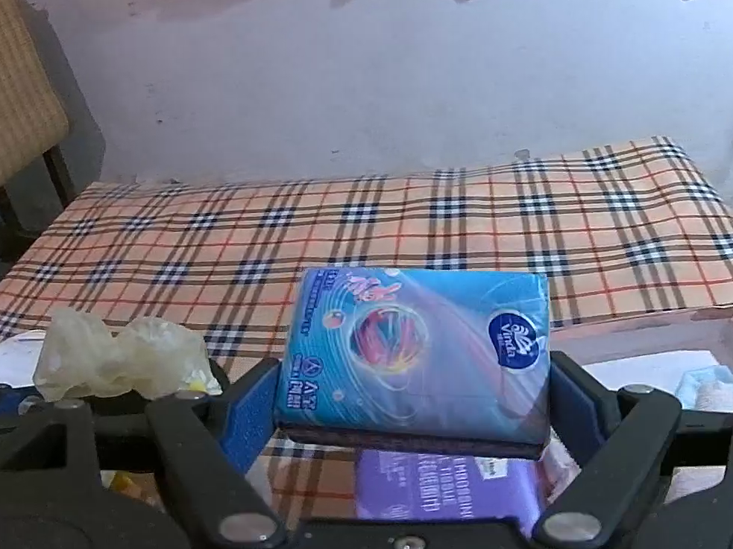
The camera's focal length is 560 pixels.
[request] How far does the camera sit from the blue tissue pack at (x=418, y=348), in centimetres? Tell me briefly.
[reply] Close to 12.9 centimeters.
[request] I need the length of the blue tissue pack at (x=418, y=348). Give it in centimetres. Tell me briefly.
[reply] That's around 6.4 centimeters.
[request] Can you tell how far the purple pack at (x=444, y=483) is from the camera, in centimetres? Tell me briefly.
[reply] The camera is 26.2 centimeters from the purple pack at (x=444, y=483).
